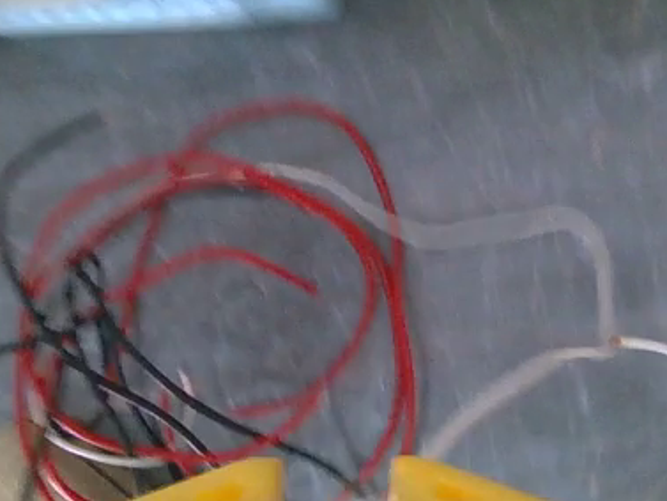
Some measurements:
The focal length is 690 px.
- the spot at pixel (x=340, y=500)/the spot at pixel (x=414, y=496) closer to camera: The spot at pixel (x=414, y=496)
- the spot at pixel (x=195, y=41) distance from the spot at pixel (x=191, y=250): 9.5 cm
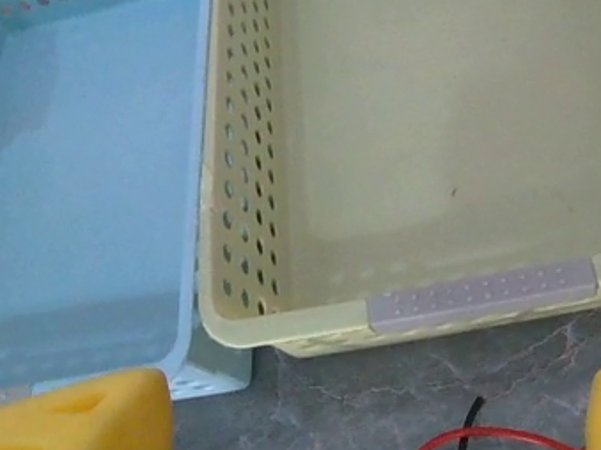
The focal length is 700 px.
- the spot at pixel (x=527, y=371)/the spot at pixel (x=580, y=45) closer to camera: The spot at pixel (x=527, y=371)
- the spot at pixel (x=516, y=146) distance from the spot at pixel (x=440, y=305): 13.5 cm
